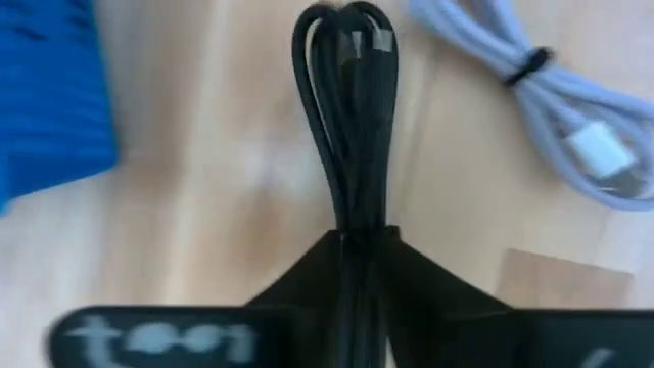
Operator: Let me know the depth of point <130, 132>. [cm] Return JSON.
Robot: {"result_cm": 13.9}
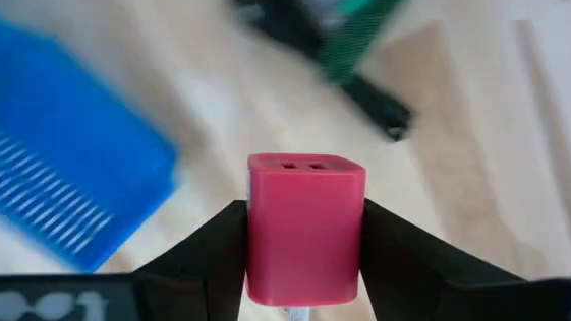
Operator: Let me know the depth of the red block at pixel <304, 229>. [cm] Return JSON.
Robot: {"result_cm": 8.9}
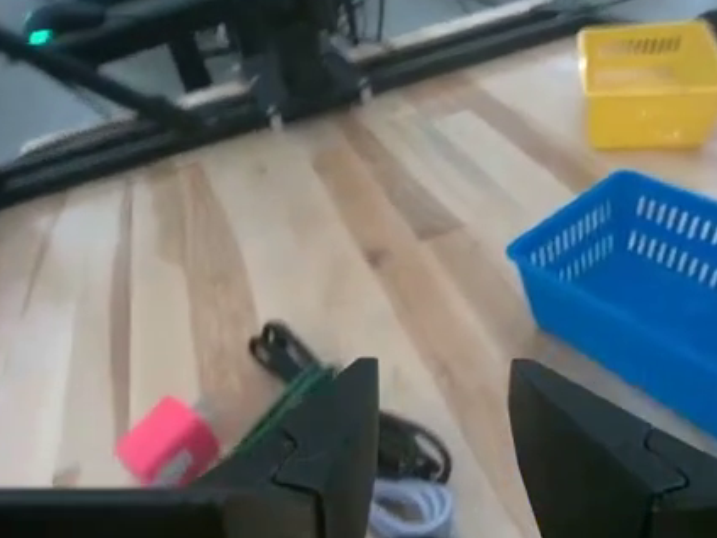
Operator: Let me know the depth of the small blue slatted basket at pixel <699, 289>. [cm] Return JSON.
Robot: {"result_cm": 32.5}
